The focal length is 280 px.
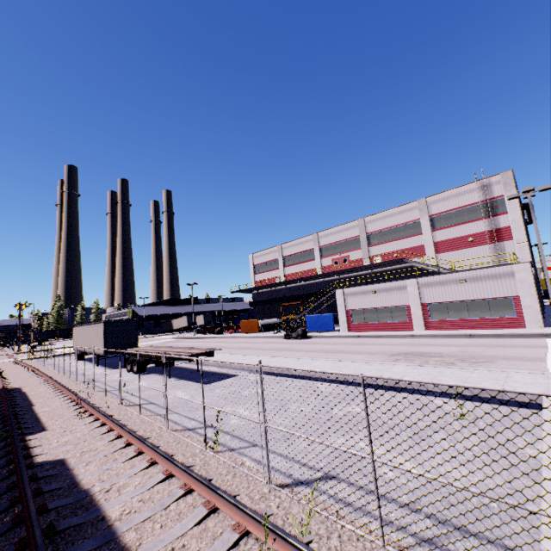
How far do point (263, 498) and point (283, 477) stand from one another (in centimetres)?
78

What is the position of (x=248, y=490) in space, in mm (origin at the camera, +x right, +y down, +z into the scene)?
(-462, 3658, 4691)

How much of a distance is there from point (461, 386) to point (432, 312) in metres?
25.9

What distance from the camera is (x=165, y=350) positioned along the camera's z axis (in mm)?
17453

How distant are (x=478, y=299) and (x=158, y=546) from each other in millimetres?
26690

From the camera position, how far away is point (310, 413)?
29.6 feet

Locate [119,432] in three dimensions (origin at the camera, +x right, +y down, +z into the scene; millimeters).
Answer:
(-4285, 4309, 7555)

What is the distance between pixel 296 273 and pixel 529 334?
2839 cm

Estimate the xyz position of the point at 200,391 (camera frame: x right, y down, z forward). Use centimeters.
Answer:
(-358, 550, 1309)

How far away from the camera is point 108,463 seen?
20.0ft

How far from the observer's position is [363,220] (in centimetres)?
3862

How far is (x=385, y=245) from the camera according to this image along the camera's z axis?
120 ft

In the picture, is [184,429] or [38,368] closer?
[184,429]

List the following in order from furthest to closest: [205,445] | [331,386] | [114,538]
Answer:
1. [331,386]
2. [205,445]
3. [114,538]

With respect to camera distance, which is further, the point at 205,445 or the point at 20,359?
the point at 20,359

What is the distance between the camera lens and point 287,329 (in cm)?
3139

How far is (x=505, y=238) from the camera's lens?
28.0 m

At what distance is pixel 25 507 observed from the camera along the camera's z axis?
4.64 m

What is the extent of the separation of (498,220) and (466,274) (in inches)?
393

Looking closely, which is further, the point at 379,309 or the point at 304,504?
the point at 379,309

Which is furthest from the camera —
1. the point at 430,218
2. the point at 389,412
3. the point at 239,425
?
the point at 430,218

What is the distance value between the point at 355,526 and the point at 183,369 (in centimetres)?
1752

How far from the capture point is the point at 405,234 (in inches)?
1378
